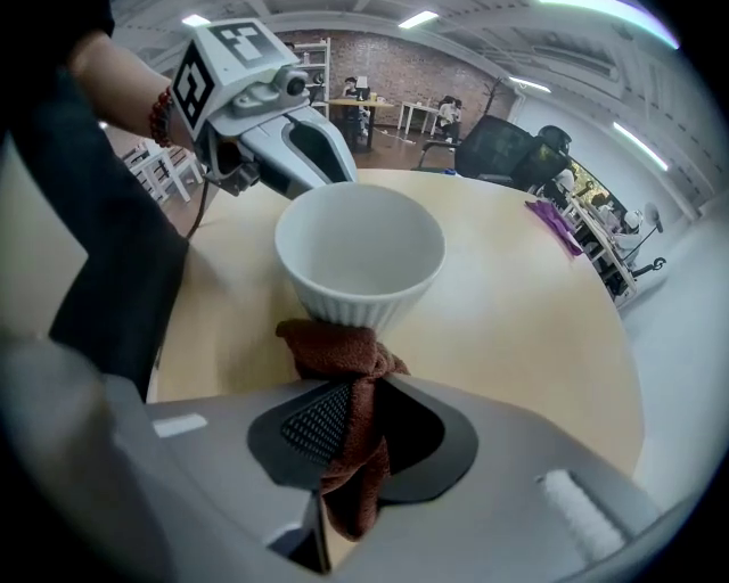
pixel (494, 260) depth from viewpoint	9.2 in
the bunched brown cloth at pixel (340, 362) depth	3.9 in
less depth (pixel (444, 292) vs pixel (411, 367))	pixel (411, 367)
